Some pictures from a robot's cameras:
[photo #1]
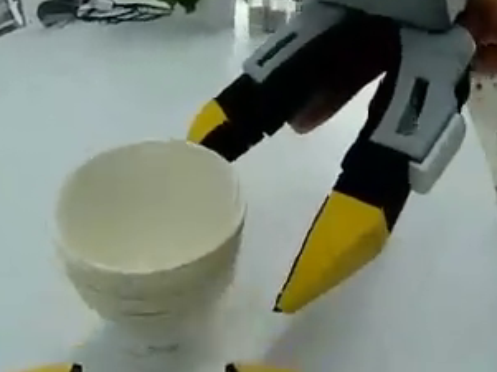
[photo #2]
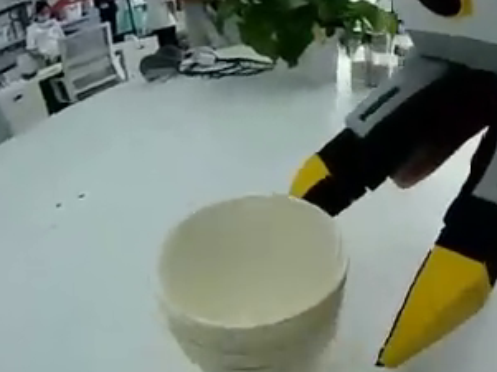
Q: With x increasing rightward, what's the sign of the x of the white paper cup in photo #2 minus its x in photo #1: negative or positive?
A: positive
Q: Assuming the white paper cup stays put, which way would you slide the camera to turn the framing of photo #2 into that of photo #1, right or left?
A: right
